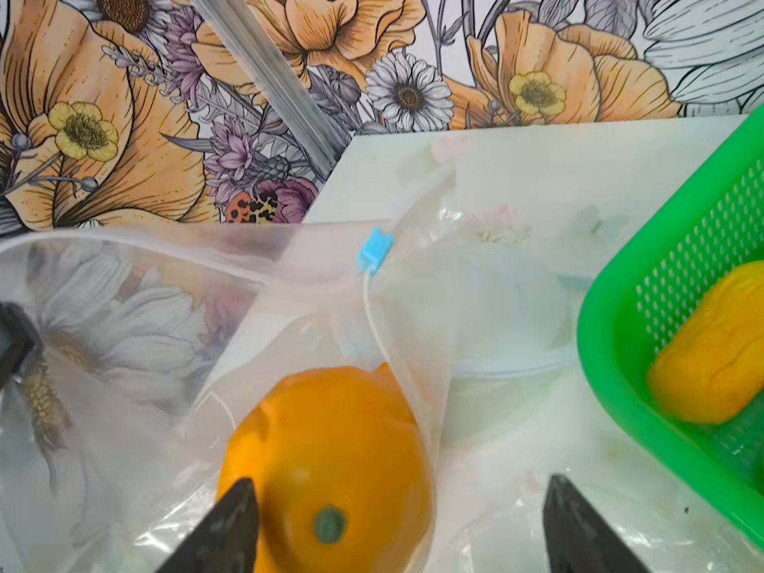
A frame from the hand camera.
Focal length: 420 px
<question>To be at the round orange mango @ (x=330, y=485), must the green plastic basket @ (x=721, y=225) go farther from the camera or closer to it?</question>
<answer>closer</answer>
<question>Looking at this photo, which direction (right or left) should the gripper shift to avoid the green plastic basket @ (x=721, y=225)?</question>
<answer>left</answer>
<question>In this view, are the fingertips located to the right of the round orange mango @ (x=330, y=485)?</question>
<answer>yes</answer>
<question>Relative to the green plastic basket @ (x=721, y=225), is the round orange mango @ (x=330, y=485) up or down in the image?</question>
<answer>down</answer>
